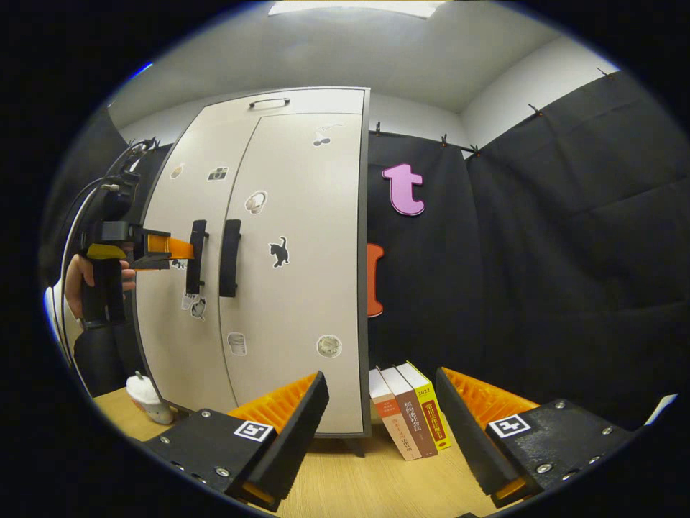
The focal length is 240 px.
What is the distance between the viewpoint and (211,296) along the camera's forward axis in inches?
15.00

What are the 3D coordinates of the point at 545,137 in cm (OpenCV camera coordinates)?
(75.0, -56.1, 51.1)

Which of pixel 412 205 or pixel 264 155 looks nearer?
pixel 264 155

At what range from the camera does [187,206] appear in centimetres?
40.8

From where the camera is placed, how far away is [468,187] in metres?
0.944

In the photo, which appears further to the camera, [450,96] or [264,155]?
[450,96]

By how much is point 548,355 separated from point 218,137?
1234 mm

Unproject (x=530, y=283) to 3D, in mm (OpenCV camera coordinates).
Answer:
(657, 98, 618)

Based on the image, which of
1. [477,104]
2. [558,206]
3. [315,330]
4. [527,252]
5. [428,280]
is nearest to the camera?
[315,330]

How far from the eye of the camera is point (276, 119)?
459mm

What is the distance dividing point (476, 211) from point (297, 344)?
3.286 ft

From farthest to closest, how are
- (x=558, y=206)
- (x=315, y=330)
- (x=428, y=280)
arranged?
1. (x=428, y=280)
2. (x=558, y=206)
3. (x=315, y=330)

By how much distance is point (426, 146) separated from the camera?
1.023 meters

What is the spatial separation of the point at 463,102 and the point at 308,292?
2524 millimetres

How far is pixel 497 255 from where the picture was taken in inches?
31.57

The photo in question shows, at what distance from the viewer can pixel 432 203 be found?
37.25 inches

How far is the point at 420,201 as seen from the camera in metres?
0.946

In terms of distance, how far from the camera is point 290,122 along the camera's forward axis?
0.457 metres

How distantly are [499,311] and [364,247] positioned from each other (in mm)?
717

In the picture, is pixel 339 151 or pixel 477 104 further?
pixel 477 104

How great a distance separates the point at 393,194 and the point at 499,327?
2.566ft

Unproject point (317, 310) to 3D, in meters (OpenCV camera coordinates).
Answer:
(-0.050, 0.101, 0.389)

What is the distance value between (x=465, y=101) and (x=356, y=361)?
2595 millimetres
